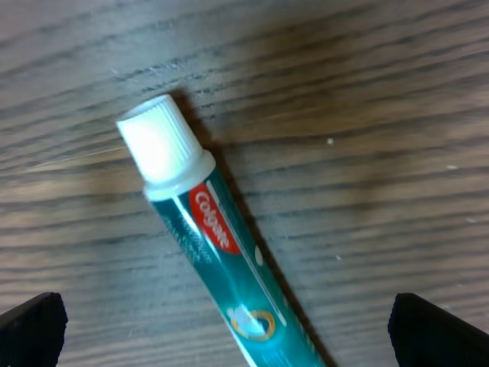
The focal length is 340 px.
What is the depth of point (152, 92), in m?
0.099
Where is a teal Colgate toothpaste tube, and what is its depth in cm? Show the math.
Location: (226, 268)
Edges: (193, 266), (251, 234)
Span in pixels = sqrt((251 - 193)^2 + (266 - 234)^2) = 66 px
Actual span ≈ 2.0 cm
Distance = focal length * actual span / span in pixels = 340 * 2.0 / 66 = 10.3 cm
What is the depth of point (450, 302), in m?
0.128
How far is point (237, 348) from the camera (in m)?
0.142
